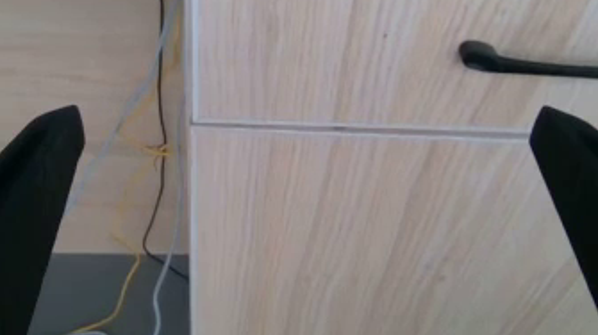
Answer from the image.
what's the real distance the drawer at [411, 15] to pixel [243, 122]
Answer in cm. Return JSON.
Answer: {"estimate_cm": 12.2}
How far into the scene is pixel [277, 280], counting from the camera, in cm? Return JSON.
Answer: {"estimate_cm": 51.5}
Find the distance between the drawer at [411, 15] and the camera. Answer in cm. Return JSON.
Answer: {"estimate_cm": 33.7}
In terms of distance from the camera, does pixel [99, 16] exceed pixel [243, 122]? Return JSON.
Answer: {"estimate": true}
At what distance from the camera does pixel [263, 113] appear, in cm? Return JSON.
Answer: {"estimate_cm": 37.8}
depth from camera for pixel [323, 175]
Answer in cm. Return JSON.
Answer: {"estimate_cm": 42.5}
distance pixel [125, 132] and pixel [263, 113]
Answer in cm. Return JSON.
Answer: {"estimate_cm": 71.0}
